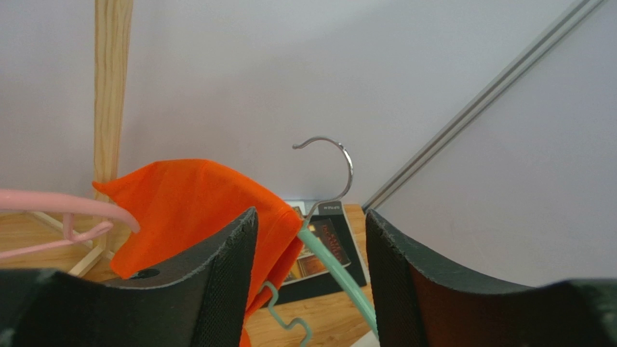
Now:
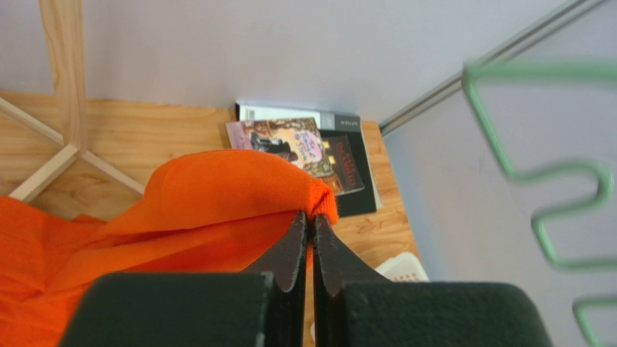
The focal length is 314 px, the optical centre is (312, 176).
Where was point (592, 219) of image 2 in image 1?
[553, 264]
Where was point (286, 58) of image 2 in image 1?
[265, 162]
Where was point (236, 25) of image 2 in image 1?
[223, 144]
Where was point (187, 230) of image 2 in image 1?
hidden
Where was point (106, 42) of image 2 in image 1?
[129, 167]
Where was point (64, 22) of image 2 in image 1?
[107, 160]
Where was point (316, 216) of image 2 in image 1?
on the gripper
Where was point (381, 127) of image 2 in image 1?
[363, 208]
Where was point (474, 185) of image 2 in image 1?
[451, 249]
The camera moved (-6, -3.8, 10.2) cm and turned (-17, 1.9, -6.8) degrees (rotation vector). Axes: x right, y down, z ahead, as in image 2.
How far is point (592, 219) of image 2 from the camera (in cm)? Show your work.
Same point in image 1: (553, 264)
Lens distortion: small
Without the rotation = (553, 264) rotated by (17, -1.9, 6.8) degrees = (520, 193)
Parallax in x = 520 - 592 = -72 px
Pixels from centre = 520 - 312 = 208 px
Depth = (focal length · move right - pixels from centre · move ahead) / parallax = (314 · (-6) - 208 · 10.2) / (-72) = (-1884 - 2121.6) / (-72) = -4005.6 / (-72) = 55.6 cm
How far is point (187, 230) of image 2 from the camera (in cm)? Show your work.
Same point in image 1: hidden, so can't triangulate
Depth by eye ≈ 17.7 cm
